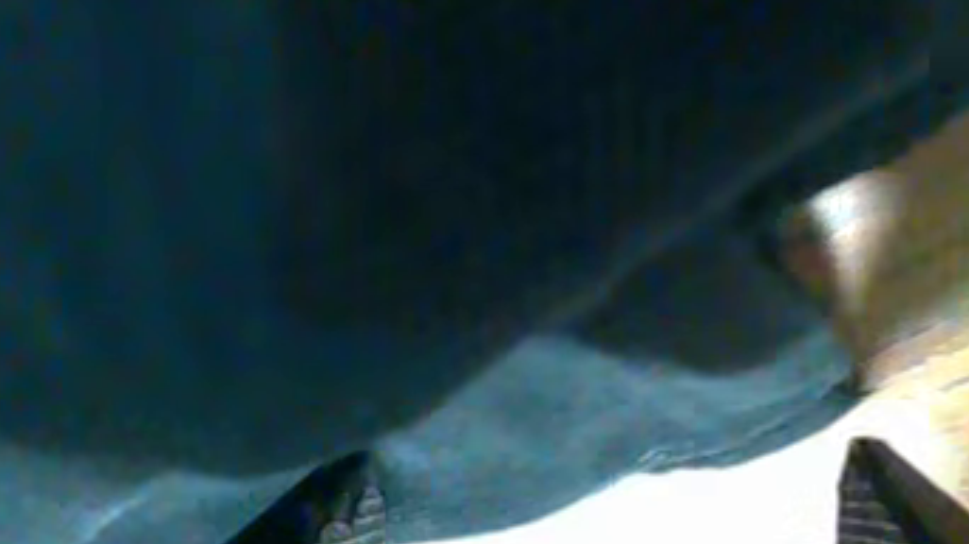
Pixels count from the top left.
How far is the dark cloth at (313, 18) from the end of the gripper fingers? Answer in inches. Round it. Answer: 2
